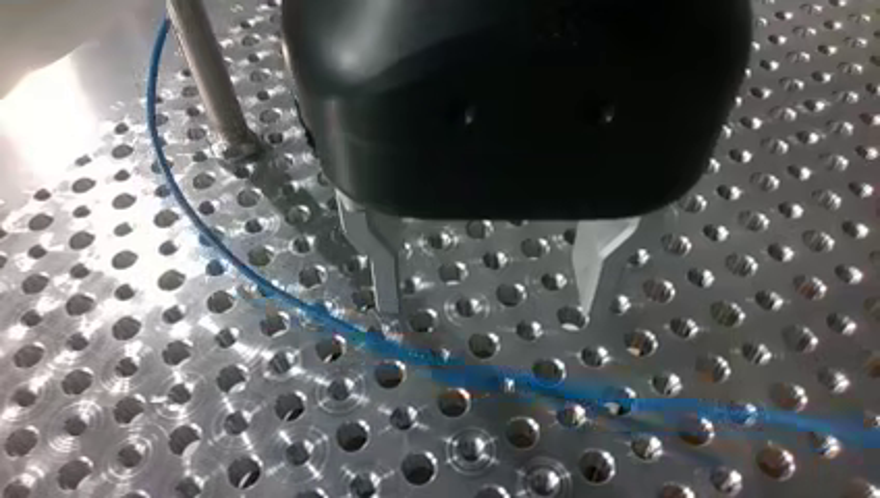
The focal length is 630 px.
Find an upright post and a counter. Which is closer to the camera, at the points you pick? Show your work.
Upright post: at (206, 71), depth: about 20.9 cm
Counter: at (125, 436), depth: about 17.1 cm
Compare the depths: 17.1 < 20.9
Closer to the camera: counter
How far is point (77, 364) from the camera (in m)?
0.186
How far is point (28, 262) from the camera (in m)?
0.211
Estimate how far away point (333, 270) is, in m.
0.203
